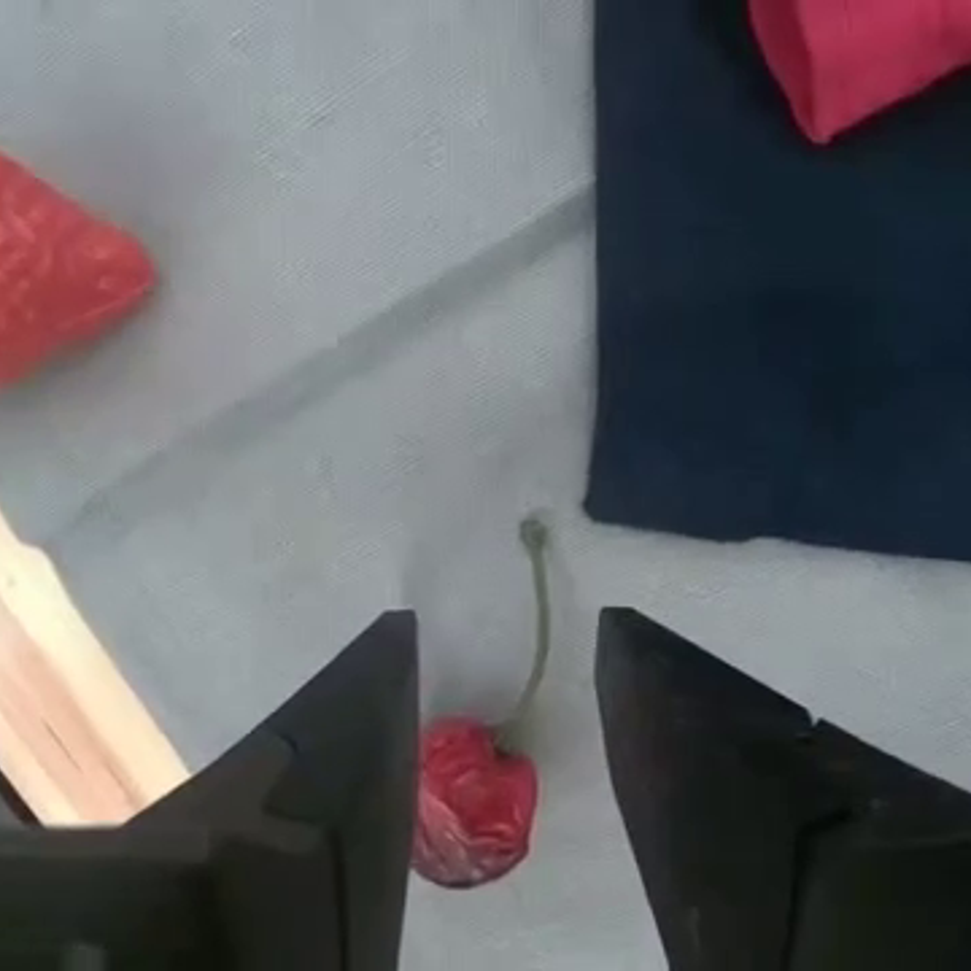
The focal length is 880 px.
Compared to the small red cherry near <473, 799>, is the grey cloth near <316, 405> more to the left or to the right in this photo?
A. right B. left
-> B
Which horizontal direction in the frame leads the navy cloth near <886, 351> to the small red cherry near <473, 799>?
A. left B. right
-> A
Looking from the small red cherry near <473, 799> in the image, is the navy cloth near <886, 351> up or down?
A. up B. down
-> A
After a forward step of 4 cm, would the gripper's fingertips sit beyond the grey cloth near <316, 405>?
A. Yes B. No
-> A
